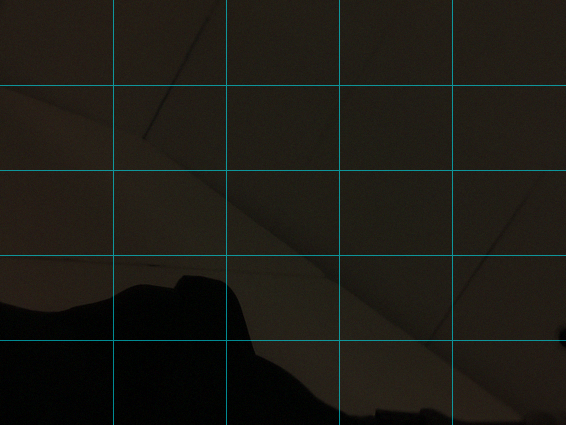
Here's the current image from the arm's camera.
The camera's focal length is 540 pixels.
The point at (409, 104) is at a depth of 37.9 inches.
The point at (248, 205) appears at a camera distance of 43.4 inches.
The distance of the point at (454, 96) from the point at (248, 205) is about 17.4 inches.
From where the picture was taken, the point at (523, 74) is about 34.8 inches away.
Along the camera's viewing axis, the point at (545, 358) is 32.5 inches out.
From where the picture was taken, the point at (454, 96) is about 36.6 inches away.
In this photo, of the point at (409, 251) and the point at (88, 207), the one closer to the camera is the point at (88, 207).
